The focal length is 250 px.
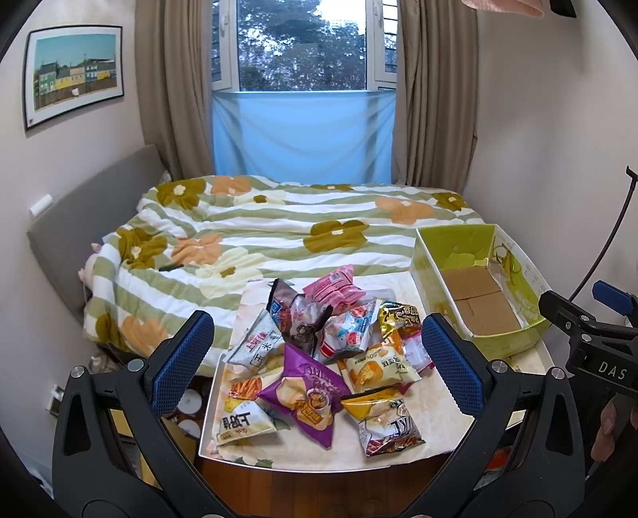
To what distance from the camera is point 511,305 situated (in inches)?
17.21

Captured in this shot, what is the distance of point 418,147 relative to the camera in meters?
1.39

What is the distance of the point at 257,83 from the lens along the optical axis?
52.30 inches

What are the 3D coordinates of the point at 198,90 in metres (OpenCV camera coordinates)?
(-0.725, -0.928, 1.131)

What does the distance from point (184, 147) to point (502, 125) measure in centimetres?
191.7

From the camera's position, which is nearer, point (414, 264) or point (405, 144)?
point (414, 264)

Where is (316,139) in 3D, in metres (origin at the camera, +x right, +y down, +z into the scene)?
(-0.013, -0.708, 1.554)

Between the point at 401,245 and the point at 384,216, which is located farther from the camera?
the point at 384,216

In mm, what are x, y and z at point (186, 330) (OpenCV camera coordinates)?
(-55, 36, 87)

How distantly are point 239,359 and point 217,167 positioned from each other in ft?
5.36

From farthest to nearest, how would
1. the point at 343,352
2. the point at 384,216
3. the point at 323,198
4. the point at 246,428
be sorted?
1. the point at 323,198
2. the point at 384,216
3. the point at 343,352
4. the point at 246,428

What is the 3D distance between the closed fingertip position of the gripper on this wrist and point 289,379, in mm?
221

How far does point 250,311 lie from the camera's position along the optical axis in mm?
496

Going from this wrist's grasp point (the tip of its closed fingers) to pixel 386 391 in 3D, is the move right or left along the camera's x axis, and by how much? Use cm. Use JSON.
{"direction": "right", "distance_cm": 10.3}

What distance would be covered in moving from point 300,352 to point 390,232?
0.80 m

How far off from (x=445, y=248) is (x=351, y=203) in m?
0.71

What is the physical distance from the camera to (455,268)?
0.57 m

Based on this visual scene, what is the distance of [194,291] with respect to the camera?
0.80 m

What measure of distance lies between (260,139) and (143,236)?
3.341 feet

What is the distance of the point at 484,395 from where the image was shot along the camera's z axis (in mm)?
55

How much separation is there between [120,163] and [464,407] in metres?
1.59

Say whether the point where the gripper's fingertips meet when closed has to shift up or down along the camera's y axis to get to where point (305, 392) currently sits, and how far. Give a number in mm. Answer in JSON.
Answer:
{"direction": "down", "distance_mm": 161}

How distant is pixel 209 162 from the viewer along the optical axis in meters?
1.47

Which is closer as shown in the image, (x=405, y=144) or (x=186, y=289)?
(x=186, y=289)

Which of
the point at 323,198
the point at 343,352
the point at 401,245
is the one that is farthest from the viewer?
the point at 323,198

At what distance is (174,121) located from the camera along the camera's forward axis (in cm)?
120.9

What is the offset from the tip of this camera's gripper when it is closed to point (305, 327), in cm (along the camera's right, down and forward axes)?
(-2.2, 10.0, 25.1)
